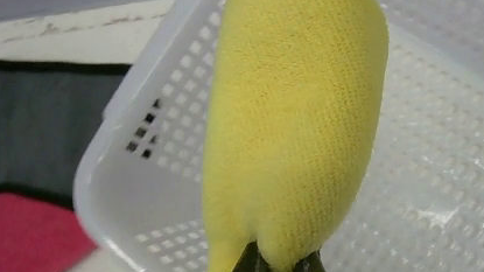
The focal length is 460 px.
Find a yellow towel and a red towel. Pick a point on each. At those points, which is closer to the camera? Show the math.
Yellow towel: at (304, 37), depth ≈ 12.2 cm
Red towel: at (29, 239), depth ≈ 38.9 cm
Compare the depths: 12.2 < 38.9
Closer to the camera: yellow towel
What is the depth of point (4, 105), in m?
0.411
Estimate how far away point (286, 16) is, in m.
0.123
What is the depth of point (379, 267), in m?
0.321
